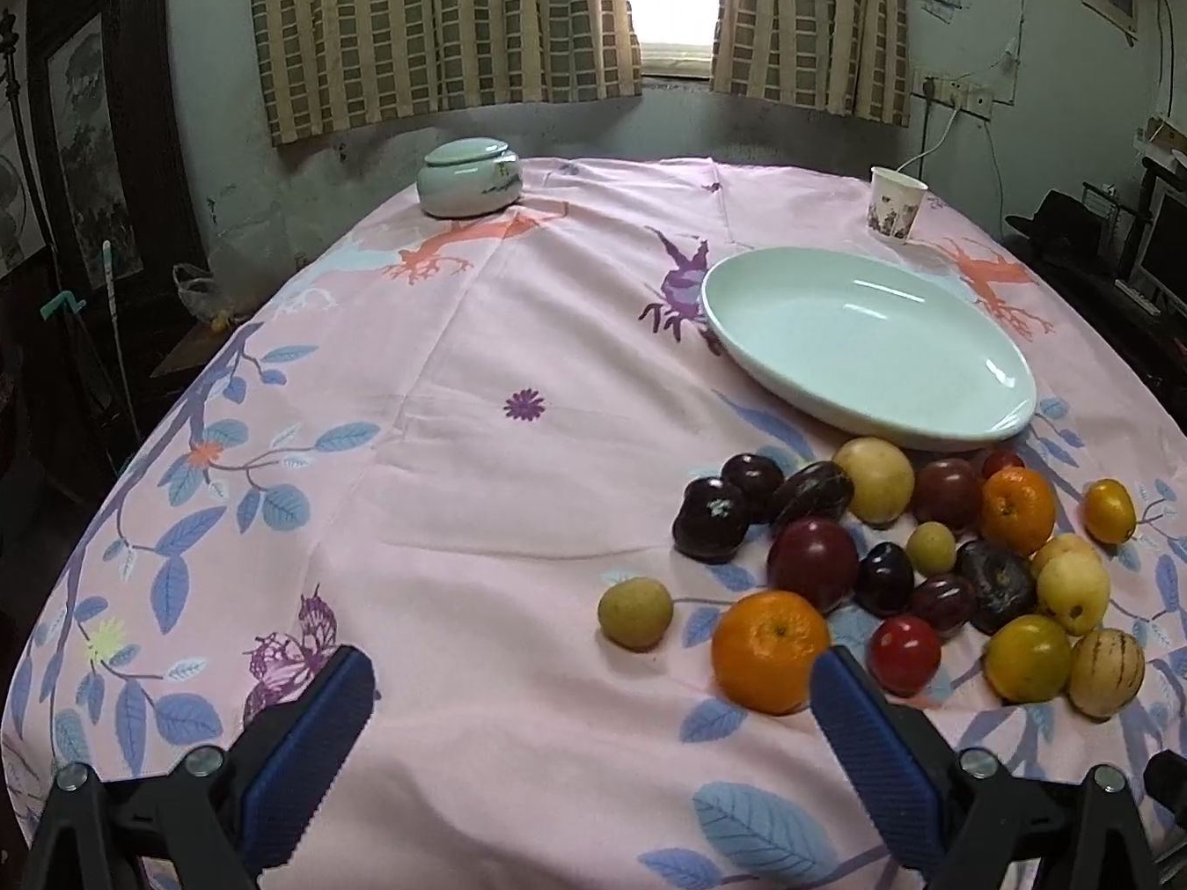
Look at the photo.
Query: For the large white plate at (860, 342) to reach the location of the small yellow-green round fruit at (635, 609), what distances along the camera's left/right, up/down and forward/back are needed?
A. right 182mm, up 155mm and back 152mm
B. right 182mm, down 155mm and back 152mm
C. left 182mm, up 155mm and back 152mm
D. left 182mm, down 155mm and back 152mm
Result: D. left 182mm, down 155mm and back 152mm
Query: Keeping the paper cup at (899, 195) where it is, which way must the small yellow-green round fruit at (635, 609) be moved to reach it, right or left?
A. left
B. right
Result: B. right
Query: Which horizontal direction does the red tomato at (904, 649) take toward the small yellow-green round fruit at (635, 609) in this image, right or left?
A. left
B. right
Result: A. left
